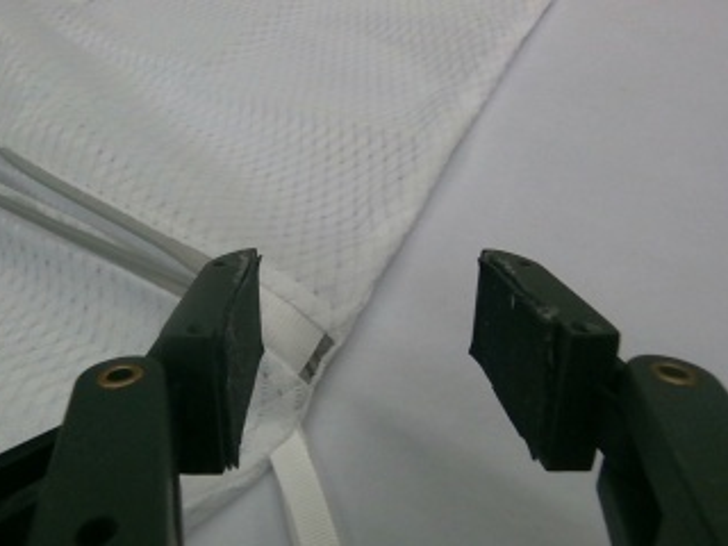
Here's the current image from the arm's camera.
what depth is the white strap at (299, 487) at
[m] around 0.13 metres
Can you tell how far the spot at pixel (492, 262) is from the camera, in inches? around 4 inches
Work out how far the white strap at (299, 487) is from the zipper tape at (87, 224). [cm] around 13 centimetres
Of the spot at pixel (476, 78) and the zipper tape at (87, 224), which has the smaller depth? the zipper tape at (87, 224)
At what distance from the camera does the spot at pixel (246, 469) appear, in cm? around 13 centimetres
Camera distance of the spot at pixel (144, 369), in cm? around 7 centimetres
